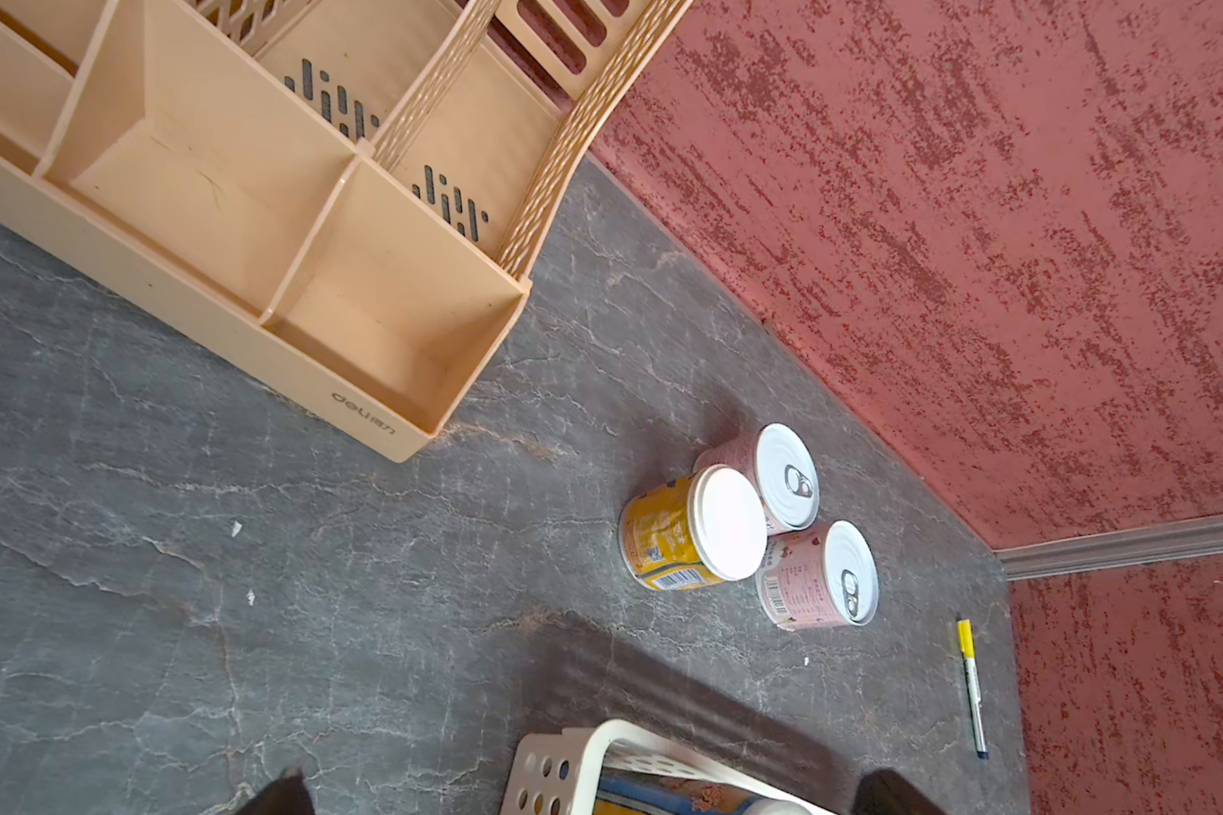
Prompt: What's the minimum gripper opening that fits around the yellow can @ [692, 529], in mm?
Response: roughly 64mm

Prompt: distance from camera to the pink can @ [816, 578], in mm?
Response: roughly 422mm

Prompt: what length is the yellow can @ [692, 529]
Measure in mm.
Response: roughly 92mm

